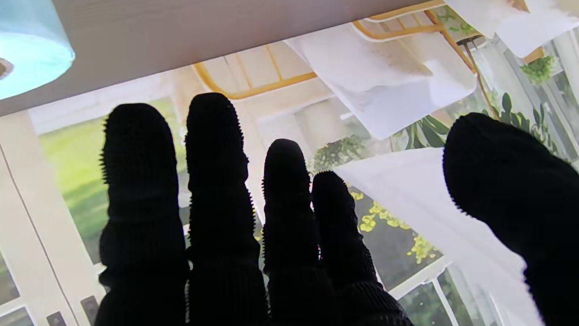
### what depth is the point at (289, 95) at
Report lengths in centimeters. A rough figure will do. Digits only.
48

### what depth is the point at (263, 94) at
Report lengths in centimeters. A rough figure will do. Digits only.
47

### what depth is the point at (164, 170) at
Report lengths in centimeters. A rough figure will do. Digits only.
8

